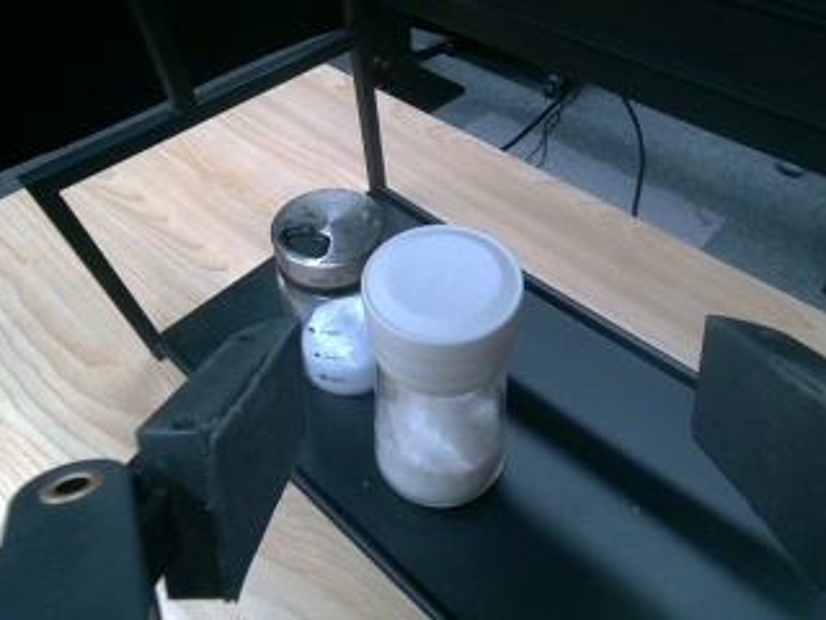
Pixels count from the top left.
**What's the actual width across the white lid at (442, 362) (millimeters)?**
51 mm

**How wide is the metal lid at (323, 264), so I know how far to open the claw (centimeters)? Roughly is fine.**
5 cm

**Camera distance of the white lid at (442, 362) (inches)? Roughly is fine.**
7 in

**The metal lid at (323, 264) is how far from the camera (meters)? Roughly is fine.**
0.25 m

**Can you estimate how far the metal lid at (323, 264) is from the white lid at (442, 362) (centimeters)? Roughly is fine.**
9 cm

